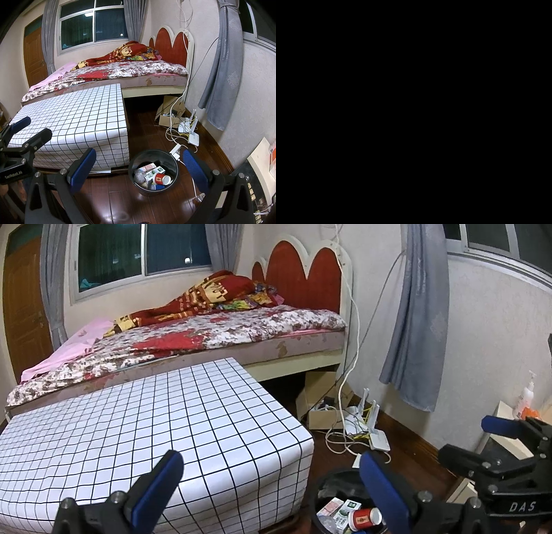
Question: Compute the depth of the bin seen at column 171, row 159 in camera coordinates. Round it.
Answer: 51 centimeters

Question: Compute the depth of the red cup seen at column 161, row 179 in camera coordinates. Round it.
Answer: 45 centimeters

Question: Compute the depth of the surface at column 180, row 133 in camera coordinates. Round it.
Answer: 86 centimeters

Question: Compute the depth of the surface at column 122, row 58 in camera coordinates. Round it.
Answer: 147 centimeters

